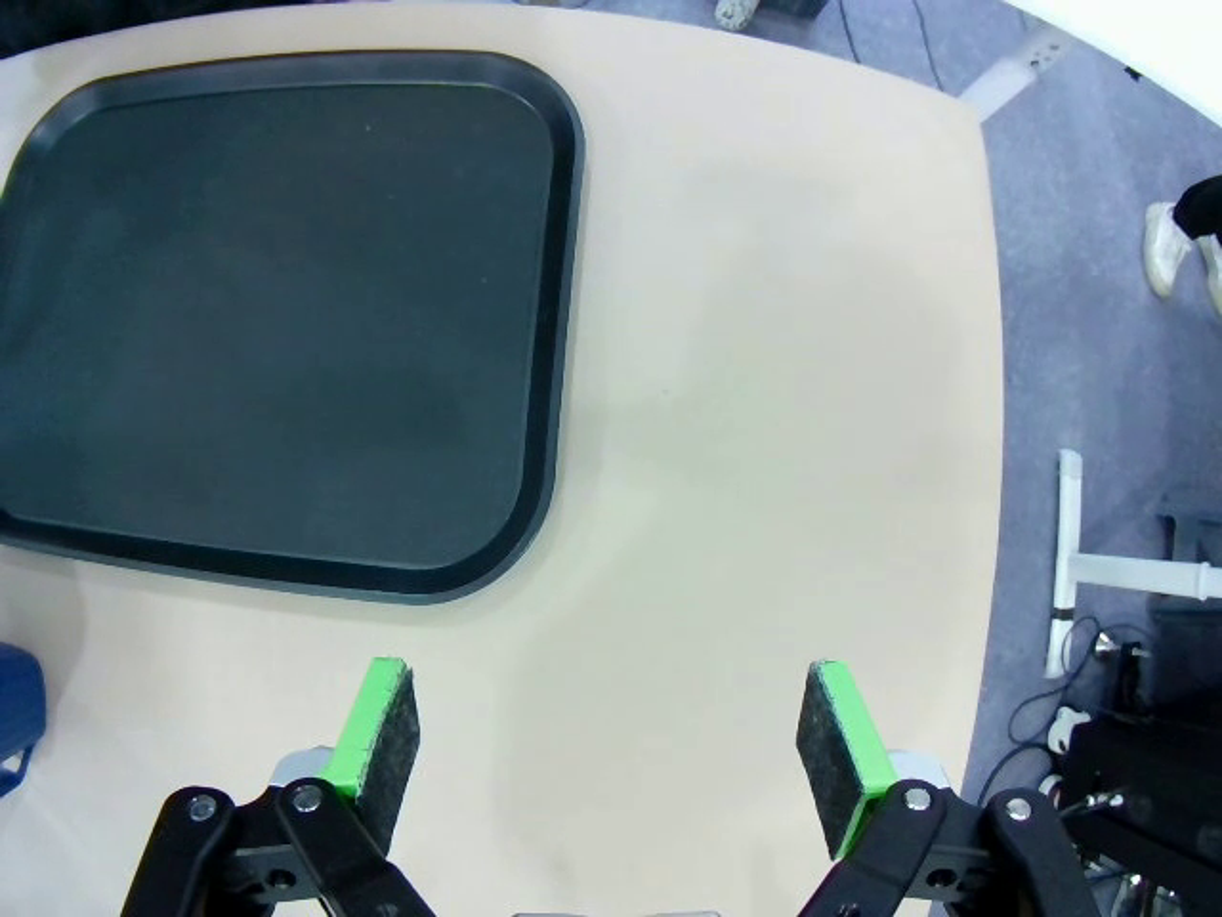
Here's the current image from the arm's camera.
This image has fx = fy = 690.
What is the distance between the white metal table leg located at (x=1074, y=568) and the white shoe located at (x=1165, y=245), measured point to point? roughly 897 millimeters
